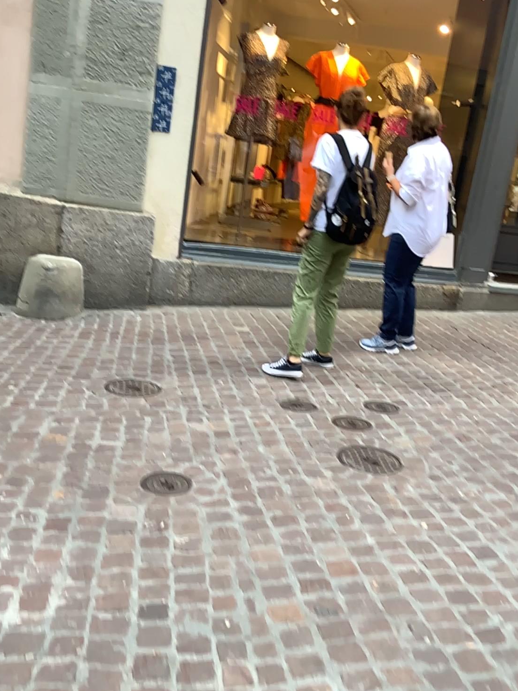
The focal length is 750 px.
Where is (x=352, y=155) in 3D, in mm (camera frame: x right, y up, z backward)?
(520, 1050, -4134)

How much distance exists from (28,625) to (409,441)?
2077 mm

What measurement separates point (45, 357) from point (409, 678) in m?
3.07

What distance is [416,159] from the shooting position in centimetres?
472

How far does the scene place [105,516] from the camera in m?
2.68

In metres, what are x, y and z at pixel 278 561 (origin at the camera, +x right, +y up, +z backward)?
(0.06, -0.70, -2.46)

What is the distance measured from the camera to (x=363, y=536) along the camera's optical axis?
105 inches

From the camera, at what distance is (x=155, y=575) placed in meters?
2.33

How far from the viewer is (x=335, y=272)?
4.45m

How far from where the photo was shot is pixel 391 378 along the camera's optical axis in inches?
180

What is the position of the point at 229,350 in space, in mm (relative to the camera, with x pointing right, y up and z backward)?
(-189, -29, -4832)

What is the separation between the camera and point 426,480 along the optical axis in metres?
3.18

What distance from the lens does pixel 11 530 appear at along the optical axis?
8.33ft

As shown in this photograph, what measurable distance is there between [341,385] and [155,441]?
139 cm

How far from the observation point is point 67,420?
11.6ft

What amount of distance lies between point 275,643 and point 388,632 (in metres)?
0.33

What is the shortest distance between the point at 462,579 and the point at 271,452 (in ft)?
3.73
